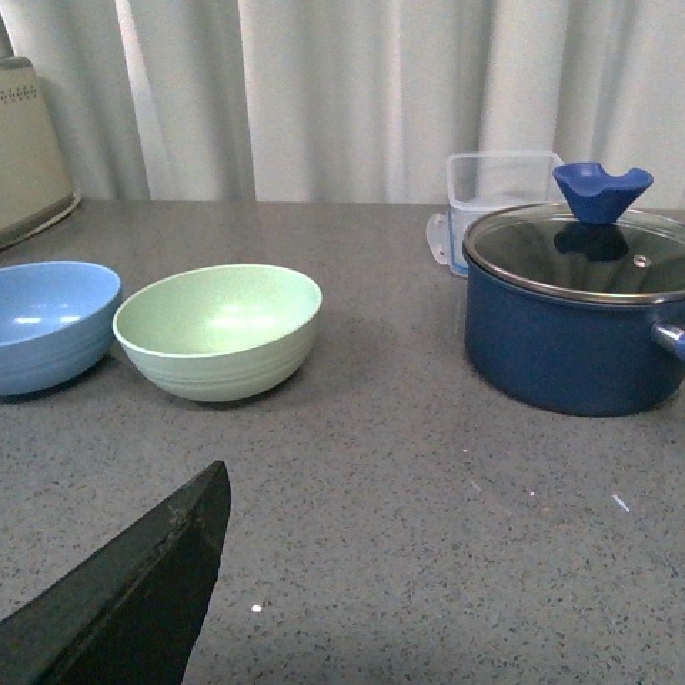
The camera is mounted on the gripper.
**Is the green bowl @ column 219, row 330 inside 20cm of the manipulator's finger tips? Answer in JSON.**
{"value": false}

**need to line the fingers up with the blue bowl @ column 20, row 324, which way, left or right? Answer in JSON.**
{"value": "left"}

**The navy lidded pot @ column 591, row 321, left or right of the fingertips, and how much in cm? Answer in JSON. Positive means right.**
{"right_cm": 9.5}

